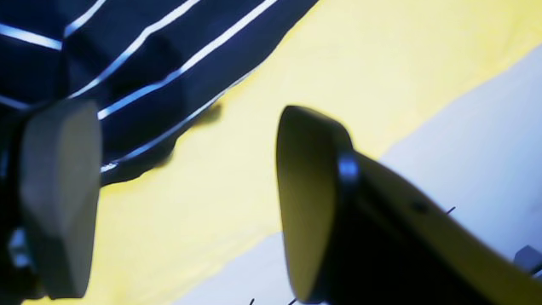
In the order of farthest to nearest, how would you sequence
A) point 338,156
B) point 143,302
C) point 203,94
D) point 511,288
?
point 143,302, point 203,94, point 338,156, point 511,288

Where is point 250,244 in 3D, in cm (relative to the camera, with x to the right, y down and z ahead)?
(-1.6, 6.9, 35.1)

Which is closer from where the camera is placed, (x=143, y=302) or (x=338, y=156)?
(x=338, y=156)

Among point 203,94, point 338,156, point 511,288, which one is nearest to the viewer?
point 511,288

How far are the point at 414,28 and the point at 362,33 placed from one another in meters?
0.040

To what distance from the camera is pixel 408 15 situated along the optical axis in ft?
0.964

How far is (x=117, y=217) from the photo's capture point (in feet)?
0.865

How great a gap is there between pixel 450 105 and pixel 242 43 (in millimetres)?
206

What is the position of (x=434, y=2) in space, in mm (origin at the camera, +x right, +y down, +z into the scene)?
(93, -88, 298)

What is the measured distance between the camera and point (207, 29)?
21.7 cm

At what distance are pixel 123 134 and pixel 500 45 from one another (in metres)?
0.278

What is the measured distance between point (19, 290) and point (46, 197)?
2.2cm

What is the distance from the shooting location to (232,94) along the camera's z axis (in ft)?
0.840

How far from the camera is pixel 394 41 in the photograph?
0.988 ft

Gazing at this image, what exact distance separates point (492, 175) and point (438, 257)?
46.3 centimetres

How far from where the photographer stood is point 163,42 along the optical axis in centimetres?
20.9

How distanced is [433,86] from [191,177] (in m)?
0.185

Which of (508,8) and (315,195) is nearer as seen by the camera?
(315,195)

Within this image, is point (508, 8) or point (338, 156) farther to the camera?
point (508, 8)

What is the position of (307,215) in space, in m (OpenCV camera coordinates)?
(0.007, 0.013, 0.102)

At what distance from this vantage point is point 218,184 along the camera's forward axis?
293mm

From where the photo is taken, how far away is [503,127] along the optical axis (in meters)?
0.446

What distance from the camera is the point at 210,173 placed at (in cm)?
28.3
